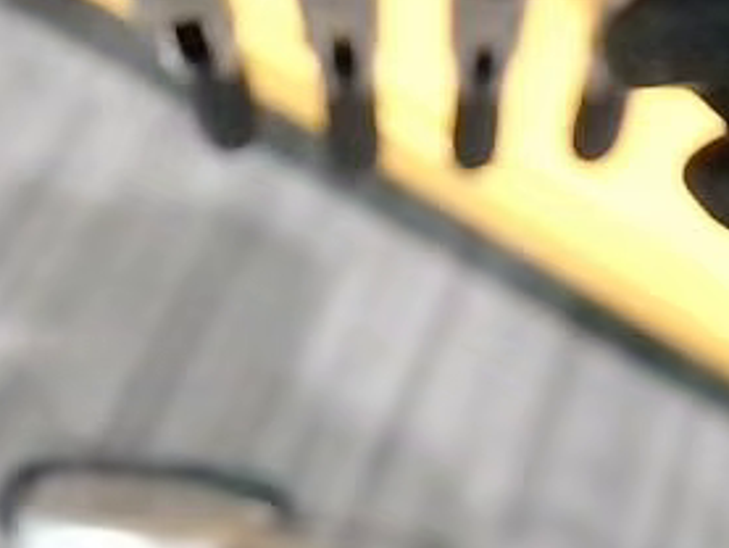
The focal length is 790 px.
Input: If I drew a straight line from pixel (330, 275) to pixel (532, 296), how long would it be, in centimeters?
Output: 17.8
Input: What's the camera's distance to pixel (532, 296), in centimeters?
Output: 67.9
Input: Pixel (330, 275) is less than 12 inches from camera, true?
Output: No
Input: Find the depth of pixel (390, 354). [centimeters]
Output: 62.7
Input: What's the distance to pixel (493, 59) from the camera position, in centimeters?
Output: 14.8
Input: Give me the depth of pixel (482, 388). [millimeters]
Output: 643
